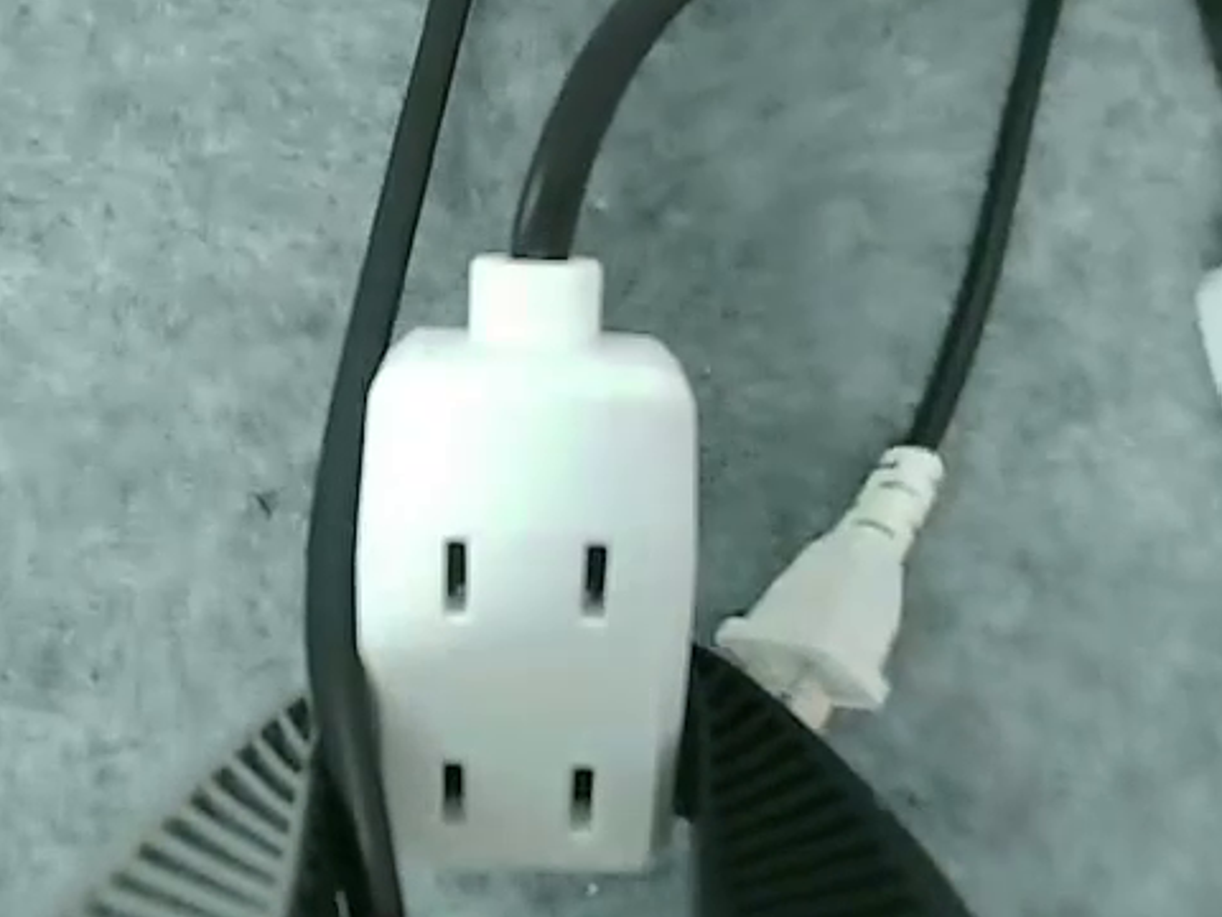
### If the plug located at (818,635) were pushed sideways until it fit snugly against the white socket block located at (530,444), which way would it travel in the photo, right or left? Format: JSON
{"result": "left"}

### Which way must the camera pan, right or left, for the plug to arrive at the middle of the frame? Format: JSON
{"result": "right"}

